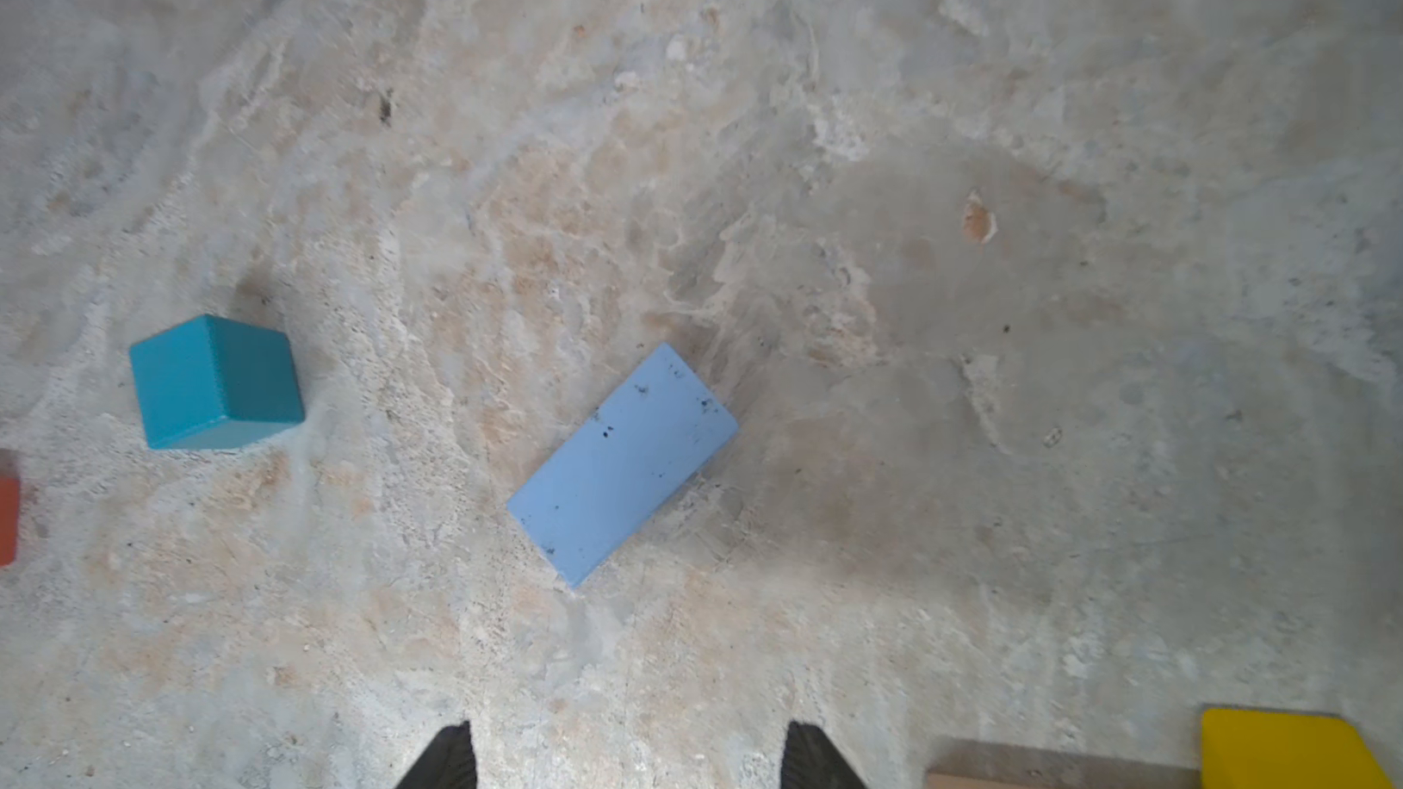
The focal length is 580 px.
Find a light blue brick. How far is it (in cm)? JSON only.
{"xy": [663, 422], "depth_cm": 15.1}
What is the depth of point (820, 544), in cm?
15.7
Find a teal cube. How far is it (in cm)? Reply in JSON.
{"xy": [215, 379], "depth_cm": 16.1}
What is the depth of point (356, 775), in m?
0.184
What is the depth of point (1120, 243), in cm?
14.3
